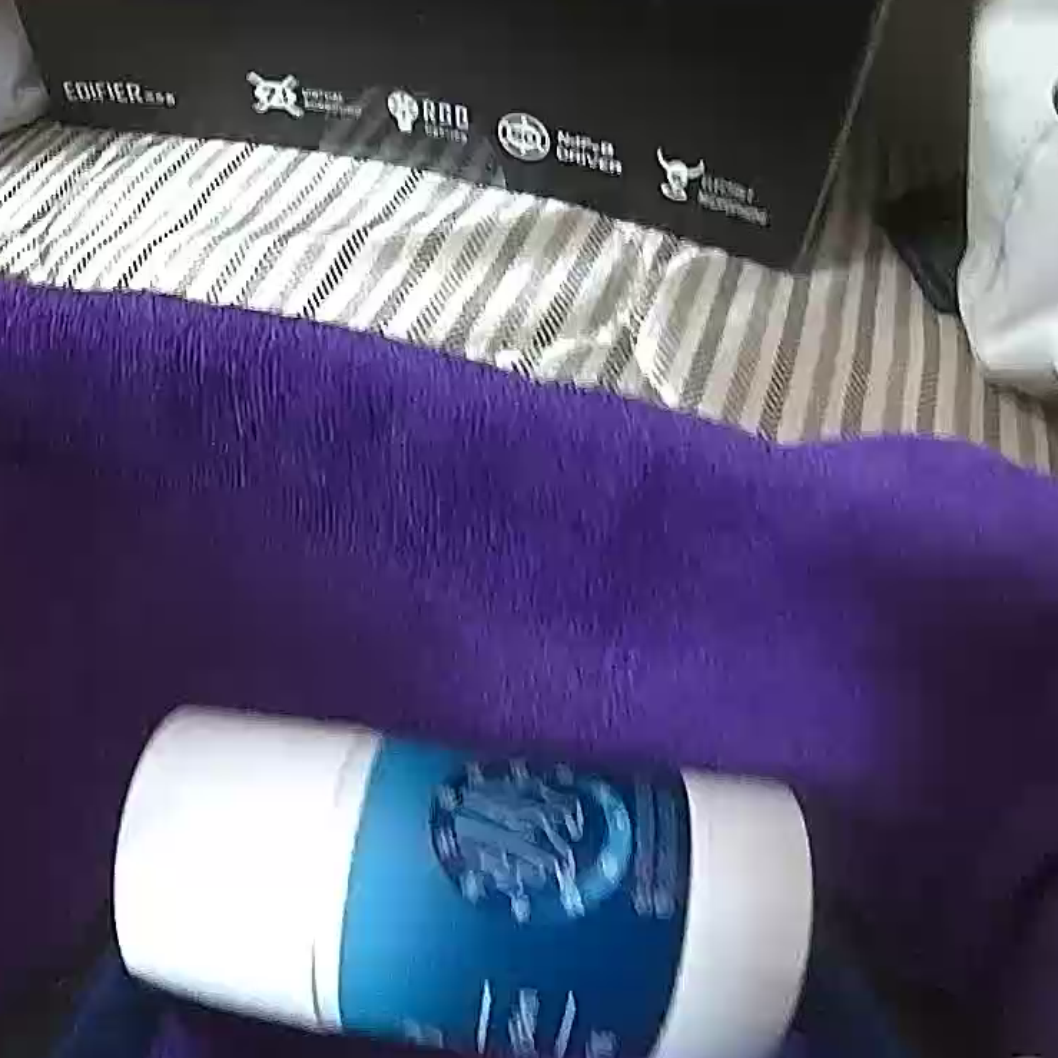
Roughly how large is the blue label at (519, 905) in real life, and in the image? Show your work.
True span ≈ 3.4 cm
Opposite edges: (348, 885), (684, 925)
Apparent span = √((684 − 348)² + (925 − 885)²) = 338 px
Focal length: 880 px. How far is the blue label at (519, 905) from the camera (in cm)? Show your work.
Distance from the camera = focal length × true span ÷ apparent span = 880 × 3.4 ÷ 338 = 8.9 cm
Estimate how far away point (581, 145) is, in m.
0.17
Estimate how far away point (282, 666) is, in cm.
13.0
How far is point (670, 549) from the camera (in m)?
0.12
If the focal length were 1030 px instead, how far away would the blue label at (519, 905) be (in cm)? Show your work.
Distance from the camera = focal length × true span ÷ apparent span = 1030 × 3.4 ÷ 338 = 10.4 cm
